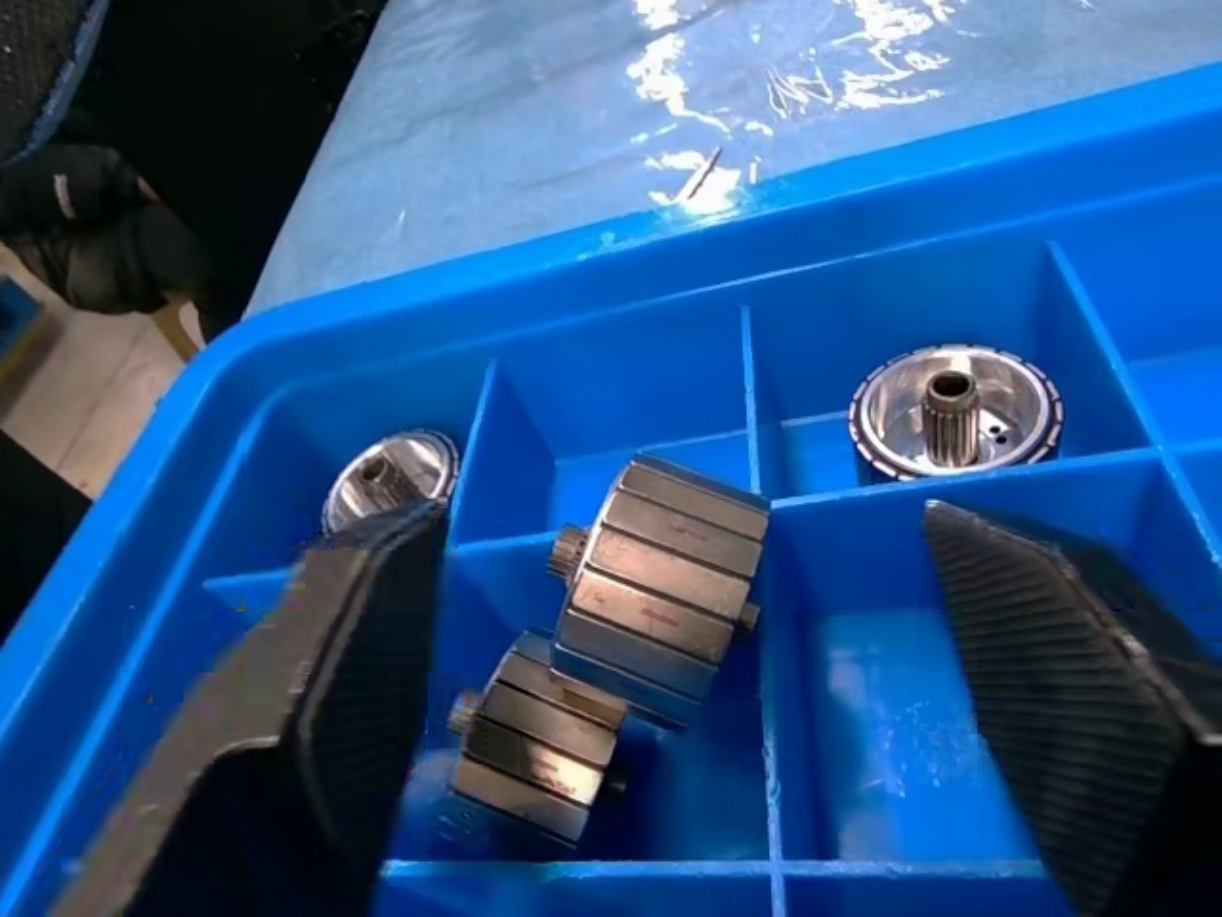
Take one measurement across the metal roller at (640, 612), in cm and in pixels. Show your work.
Physical span ≈ 3.5 cm
Opposite edges: (601, 689), (708, 479)
Apparent span = √((708 - 601)² + (689 - 479)²) = 236 px
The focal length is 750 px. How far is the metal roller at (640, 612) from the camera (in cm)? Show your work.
Depth = focal length × physical span / apparent span = 750 × 3.5 / 236 = 11.1 cm
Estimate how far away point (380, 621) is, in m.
0.074
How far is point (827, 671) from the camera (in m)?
0.135
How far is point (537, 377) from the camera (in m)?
0.162
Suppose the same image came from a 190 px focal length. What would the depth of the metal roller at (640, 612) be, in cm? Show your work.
Depth = focal length × physical span / apparent span = 190 × 3.5 / 236 = 2.8 cm
